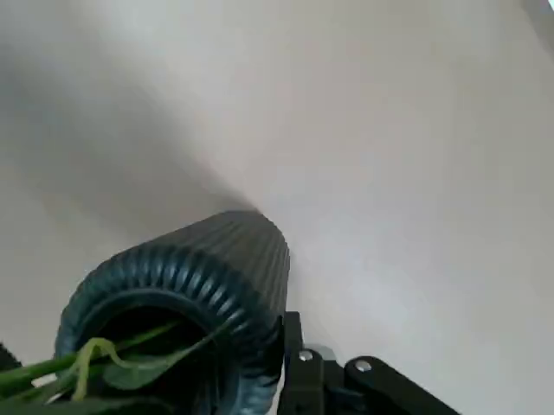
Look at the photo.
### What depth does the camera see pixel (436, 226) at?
0.365 m.

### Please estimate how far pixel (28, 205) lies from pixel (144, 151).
0.123 m.

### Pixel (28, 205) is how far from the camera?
0.323 m.

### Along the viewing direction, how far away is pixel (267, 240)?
0.242 m.

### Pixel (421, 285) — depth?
0.367 m.

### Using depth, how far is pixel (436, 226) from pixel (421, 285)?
0.067 m.

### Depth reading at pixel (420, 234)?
0.363 m.

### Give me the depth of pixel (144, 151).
0.330 m.

